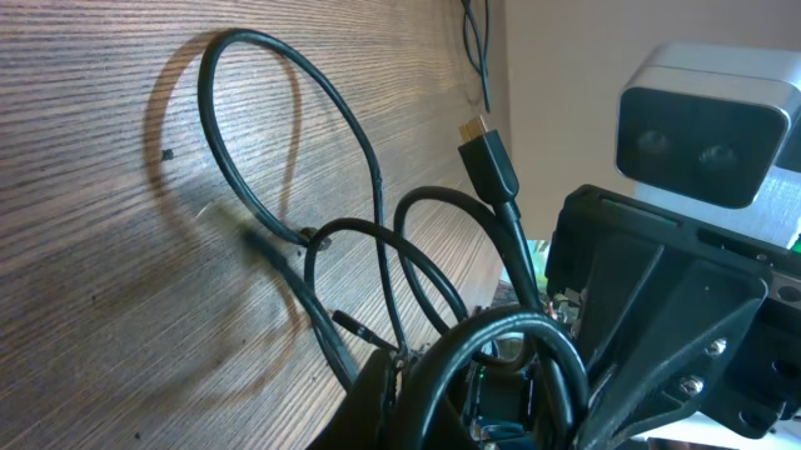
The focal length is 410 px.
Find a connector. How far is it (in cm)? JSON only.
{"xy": [484, 156], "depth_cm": 11.2}
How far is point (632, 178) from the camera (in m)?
0.141
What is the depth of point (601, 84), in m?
0.748
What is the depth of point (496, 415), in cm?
48.7
